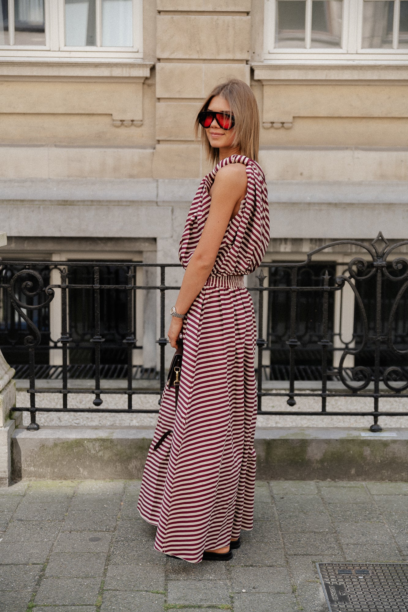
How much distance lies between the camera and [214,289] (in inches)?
125

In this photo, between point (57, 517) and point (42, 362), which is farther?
point (42, 362)

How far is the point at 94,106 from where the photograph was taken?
6.93 m

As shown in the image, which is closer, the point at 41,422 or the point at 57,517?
the point at 57,517

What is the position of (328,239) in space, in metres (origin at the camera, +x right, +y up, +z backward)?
(1.27, 0.67, -6.90)

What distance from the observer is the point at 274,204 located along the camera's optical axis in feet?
22.2

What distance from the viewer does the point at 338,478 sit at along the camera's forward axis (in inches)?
162

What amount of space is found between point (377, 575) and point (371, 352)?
14.9 feet

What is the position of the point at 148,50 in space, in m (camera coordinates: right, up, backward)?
(-0.56, 2.58, -6.85)

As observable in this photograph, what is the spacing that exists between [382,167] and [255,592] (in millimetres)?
5041

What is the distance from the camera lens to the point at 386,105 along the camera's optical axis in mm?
6910

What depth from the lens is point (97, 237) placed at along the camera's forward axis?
22.7 feet

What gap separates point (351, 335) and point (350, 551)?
403 centimetres

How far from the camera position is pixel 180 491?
10.4 ft

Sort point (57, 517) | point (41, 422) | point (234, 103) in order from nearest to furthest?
1. point (234, 103)
2. point (57, 517)
3. point (41, 422)

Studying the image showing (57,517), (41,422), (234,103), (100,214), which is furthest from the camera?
(100,214)

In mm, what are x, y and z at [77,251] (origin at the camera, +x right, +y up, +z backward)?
(-1323, 570, -7094)

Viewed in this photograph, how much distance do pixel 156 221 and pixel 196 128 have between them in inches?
139

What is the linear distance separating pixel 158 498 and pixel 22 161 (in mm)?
4596

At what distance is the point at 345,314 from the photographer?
7133 mm

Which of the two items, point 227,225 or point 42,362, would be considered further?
point 42,362

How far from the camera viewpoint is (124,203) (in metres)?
6.75

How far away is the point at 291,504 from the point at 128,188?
402 centimetres
